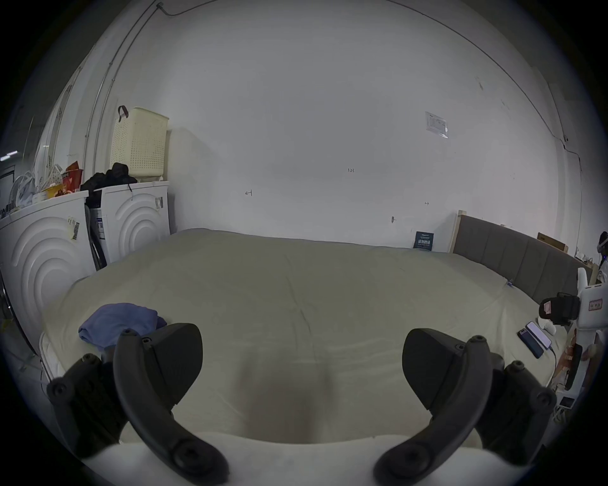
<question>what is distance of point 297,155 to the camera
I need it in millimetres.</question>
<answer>1040</answer>
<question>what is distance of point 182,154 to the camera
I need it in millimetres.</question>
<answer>1027</answer>
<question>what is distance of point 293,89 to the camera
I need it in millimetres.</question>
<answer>898</answer>
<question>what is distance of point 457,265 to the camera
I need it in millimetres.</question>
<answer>820</answer>
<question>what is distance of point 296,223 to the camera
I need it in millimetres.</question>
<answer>1159</answer>
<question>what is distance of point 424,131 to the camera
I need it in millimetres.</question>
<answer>942</answer>
